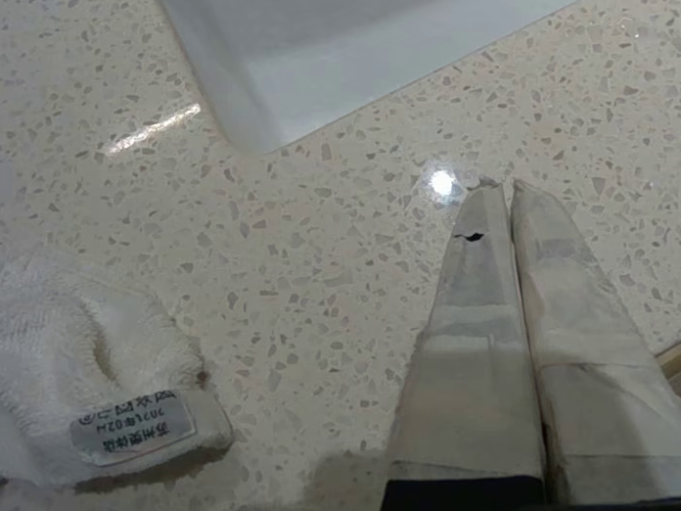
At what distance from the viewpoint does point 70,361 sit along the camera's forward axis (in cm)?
19.0

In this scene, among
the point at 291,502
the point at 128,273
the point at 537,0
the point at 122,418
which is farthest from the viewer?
the point at 537,0

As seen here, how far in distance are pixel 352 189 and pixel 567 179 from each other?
7.6 cm

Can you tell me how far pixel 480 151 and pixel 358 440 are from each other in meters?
0.11

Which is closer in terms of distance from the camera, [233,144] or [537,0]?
[233,144]

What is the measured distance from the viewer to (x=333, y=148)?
23.1 centimetres

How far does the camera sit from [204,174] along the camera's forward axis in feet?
0.78

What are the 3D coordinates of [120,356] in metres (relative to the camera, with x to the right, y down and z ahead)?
(-0.064, 0.030, 0.200)

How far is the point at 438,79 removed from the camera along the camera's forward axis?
0.758 ft

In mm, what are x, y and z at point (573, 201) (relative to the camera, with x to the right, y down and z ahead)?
(82, -19, 211)

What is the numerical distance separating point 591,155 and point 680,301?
60 mm

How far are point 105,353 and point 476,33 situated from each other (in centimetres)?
30.5

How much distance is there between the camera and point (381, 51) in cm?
39.9

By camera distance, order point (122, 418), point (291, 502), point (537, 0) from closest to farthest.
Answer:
point (122, 418), point (291, 502), point (537, 0)

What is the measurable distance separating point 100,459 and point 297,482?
0.06 m

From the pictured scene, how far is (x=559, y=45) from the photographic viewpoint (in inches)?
8.94

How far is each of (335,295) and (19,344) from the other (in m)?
0.09

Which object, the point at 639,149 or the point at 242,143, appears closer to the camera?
the point at 639,149

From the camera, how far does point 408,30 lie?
0.40 metres

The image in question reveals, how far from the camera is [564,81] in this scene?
223 mm

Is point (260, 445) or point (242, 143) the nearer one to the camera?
point (260, 445)

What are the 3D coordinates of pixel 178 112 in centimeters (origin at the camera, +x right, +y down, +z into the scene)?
(-5.9, -5.4, 24.7)

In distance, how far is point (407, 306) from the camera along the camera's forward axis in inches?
8.33
